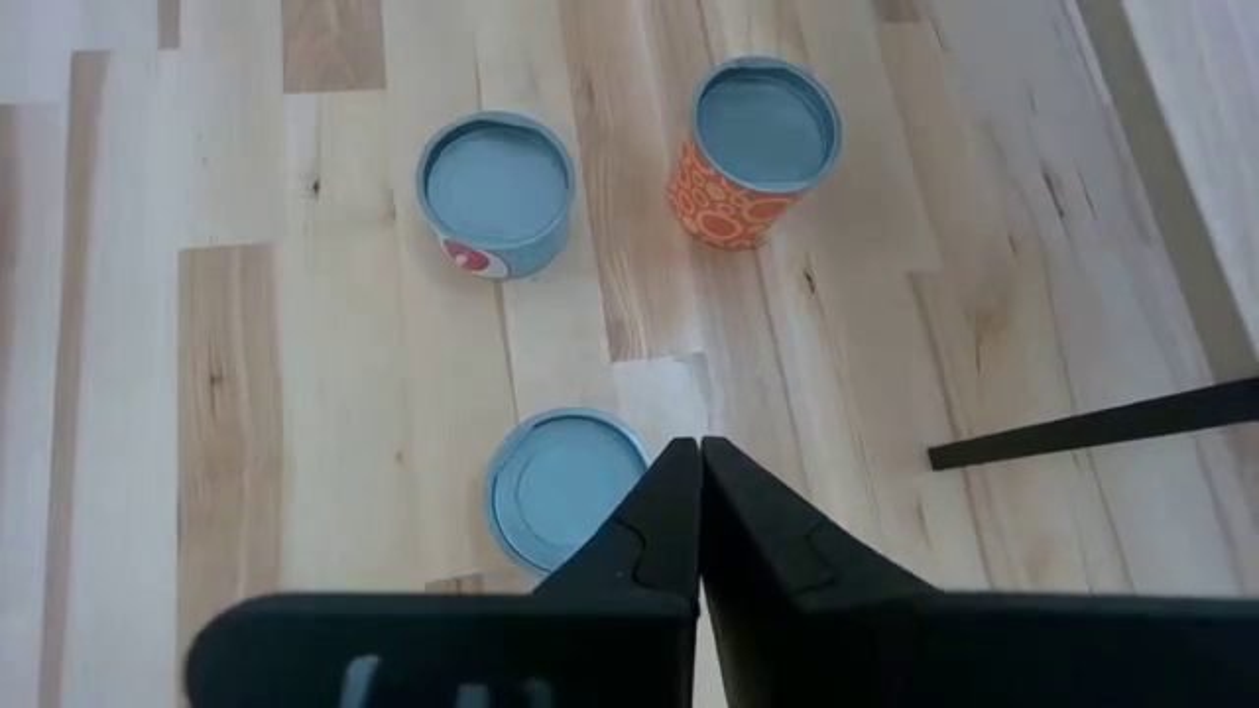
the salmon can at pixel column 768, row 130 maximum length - 0.08 m
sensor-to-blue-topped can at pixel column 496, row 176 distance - 0.27 m
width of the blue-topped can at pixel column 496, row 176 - 0.06 m
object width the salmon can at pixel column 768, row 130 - 0.06 m
